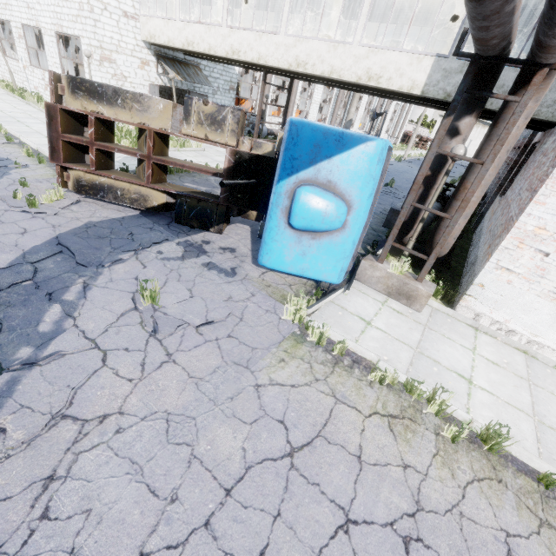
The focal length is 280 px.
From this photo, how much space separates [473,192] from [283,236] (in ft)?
12.5

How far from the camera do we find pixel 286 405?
12.8 feet

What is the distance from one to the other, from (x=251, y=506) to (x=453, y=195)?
706cm

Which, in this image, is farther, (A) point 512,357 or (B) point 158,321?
(A) point 512,357

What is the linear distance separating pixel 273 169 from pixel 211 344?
15.2 ft

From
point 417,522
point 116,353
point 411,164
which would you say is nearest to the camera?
point 417,522

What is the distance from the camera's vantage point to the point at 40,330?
13.3 ft

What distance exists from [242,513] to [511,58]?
7498mm

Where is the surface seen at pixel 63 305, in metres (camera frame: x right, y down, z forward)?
(-3.50, 0.45, 4.55)

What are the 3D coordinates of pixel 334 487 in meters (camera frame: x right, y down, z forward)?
(0.64, 2.40, 3.17)

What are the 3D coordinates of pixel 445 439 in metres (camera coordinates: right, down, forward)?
(2.39, 2.31, 3.98)

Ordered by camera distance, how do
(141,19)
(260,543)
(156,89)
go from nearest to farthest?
(260,543) < (141,19) < (156,89)

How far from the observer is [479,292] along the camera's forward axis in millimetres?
6426

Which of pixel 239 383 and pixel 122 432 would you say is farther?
pixel 239 383

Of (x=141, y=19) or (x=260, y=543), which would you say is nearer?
(x=260, y=543)

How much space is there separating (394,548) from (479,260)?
6881 millimetres

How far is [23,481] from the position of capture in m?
2.66

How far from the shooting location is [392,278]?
6.69 m

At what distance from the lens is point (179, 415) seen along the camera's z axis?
11.4 ft

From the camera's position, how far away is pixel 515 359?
589cm

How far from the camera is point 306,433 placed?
3623mm

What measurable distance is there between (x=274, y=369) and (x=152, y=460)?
1945 millimetres

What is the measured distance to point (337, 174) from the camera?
4.89 metres
